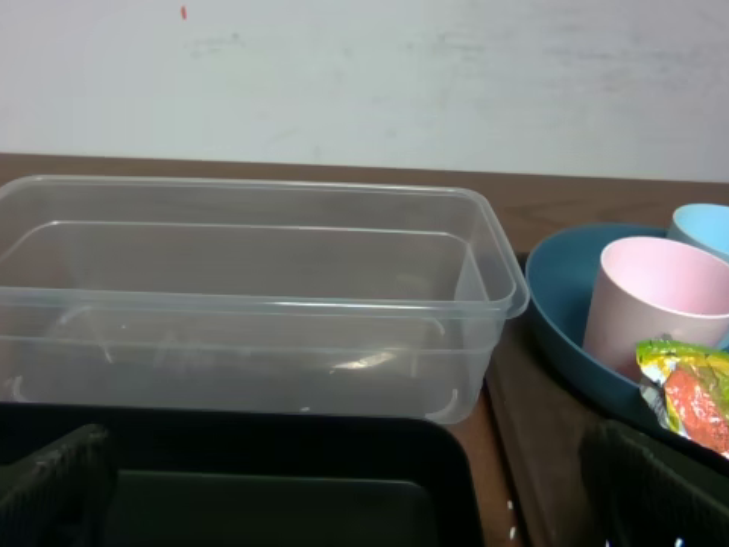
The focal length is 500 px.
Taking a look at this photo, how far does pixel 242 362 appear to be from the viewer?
0.845ft

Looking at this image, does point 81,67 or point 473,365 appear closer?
point 473,365

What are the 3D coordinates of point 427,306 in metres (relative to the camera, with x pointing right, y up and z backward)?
(0.029, -0.015, -0.233)

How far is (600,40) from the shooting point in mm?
517

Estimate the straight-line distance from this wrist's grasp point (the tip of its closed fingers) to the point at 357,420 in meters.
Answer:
0.157

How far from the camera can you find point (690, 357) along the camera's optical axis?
0.244 meters

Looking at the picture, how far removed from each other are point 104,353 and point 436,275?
0.224 metres

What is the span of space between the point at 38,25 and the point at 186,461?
51.2cm

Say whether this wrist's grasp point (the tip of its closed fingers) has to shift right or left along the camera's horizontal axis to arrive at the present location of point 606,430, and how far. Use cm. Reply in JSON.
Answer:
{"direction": "right", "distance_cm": 4.8}

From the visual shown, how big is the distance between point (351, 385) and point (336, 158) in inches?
14.92

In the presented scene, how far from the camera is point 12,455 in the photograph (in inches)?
9.95

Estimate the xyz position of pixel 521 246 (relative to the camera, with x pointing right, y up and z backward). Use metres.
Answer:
(0.146, 0.025, -0.465)

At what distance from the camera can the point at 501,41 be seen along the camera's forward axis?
0.518 metres

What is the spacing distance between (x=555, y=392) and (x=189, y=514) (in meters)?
0.226

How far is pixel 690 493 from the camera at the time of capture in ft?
0.226

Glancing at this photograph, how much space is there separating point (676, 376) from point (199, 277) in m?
0.306

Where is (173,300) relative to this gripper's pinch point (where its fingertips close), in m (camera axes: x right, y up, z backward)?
(-0.086, 0.021, -0.134)

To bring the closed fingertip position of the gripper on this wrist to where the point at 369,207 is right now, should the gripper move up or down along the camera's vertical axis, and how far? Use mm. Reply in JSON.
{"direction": "up", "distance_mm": 79}

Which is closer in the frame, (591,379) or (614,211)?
(591,379)

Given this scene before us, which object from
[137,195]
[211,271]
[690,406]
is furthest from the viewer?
[211,271]

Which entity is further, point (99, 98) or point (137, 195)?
point (99, 98)

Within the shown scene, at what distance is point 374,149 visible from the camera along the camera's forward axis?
586 mm

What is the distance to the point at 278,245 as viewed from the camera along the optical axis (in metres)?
0.354

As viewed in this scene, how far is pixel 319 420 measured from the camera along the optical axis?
0.808ft

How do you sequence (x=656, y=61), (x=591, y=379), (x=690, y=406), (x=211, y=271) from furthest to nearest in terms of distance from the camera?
(x=656, y=61)
(x=211, y=271)
(x=591, y=379)
(x=690, y=406)

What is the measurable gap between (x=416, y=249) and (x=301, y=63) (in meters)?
0.292

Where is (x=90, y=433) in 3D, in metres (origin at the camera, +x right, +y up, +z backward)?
(-0.049, -0.029, -0.086)
